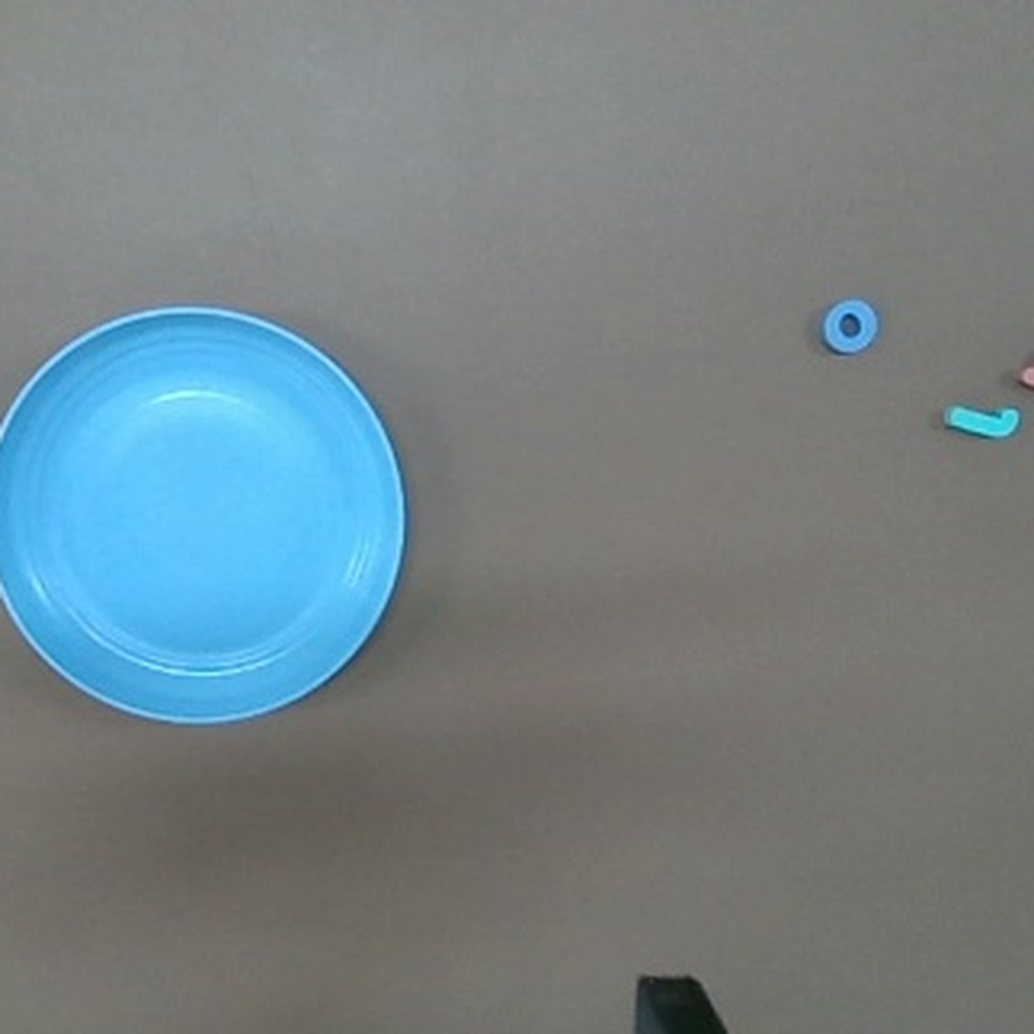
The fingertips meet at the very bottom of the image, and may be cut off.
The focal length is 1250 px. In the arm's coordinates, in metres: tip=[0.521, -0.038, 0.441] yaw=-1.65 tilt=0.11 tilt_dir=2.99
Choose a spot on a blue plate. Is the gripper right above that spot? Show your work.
Blue plate: pixel (196, 504)
Going straight down, the gripper lands at: (338, 483)
Offset right in the picture ≈ -0.067 m
Offset up in the picture ≈ -0.009 m
Picture right, in the arm's axes = (cos(yaw), sin(yaw)) = (cos(-1.65), sin(-1.65)) = (-0.079, -0.997)
Picture up, in the arm's axes = (-sin(yaw), cos(yaw)) = (0.997, -0.079)
Move = offset right × picture right + offset up × picture up = -0.067 × (-0.079, -0.997) + (-0.009) × (0.997, -0.079) = (-0.004, 0.068) m
New position = tip + move = (0.521, -0.038) + (-0.004, 0.068) = (0.517, 0.030) m
Distance to move = √((-0.004)² + 0.068²) = 0.068 m
Lined up (within 0.02 m)? 0.068 ≥ 0.02, so no
